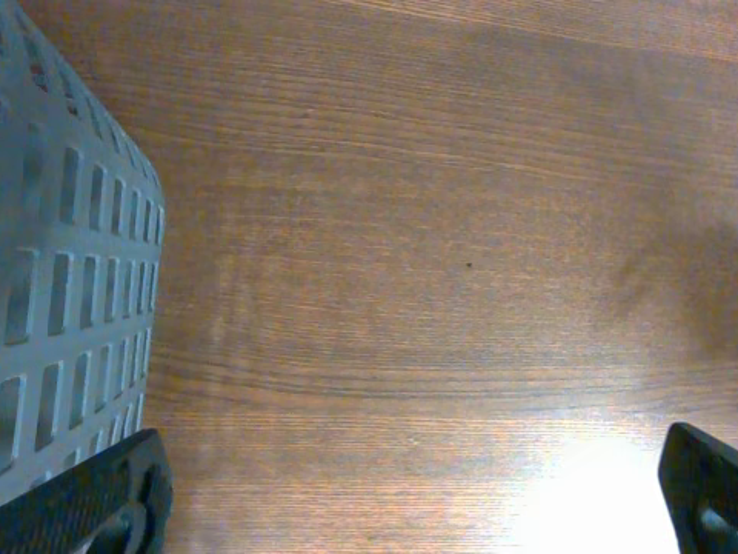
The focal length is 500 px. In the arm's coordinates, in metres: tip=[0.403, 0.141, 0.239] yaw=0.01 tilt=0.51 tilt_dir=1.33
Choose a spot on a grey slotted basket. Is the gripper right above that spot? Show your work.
Grey slotted basket: pixel (45, 199)
Going straight down, the gripper lands at: (366, 341)
Gap right in the picture ≈ -0.103 m
Gap up in the picture ≈ 0.058 m
Picture right, in the arm's axes = (cos(yaw), sin(yaw)) = (cos(0.01), sin(0.01)) = (1.000, 0.010)
Picture up, in the arm's axes = (-sin(yaw), cos(yaw)) = (-0.010, 1.000)
Move = gap right · picture right + gap up · picture up = -0.103 · (1.000, 0.010) + 0.058 · (-0.010, 1.000) = (-0.104, 0.057) m
Target = tip + move = (0.403, 0.141) + (-0.104, 0.057) = (0.299, 0.198) m
Length of the move = √((-0.104)² + 0.057²) = 0.119 m
Lined up (within 0.02 m)? 0.119 ≥ 0.02, so no
